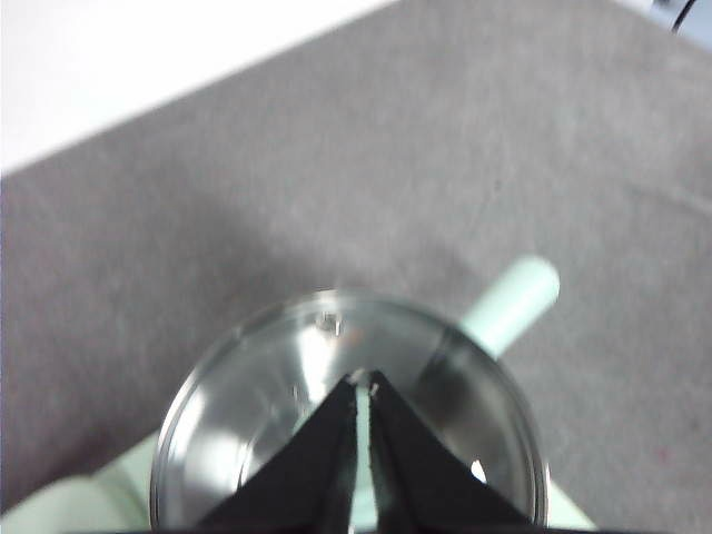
**how far ahead of the gripper tips is the lid along its axis
Reply in plain English.**
Still 9.8 cm.

**Looking at the gripper, is the lid off to its left or its right? Reply in plain English.**
From what I can see, left.

